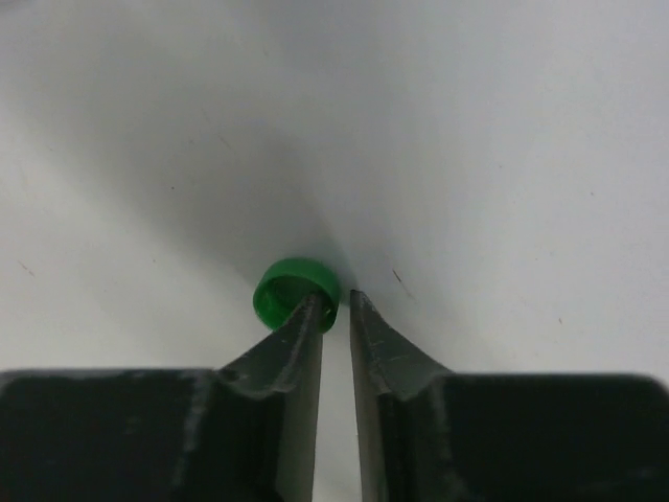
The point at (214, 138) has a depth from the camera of 5.5 in.
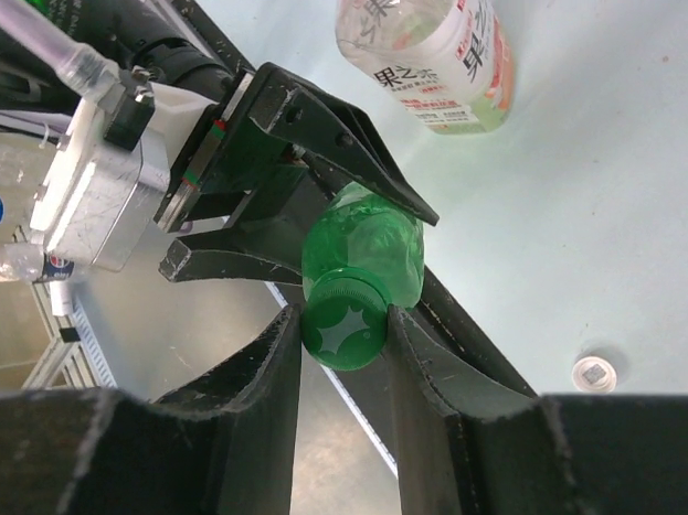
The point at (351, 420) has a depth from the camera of 17.9 in.
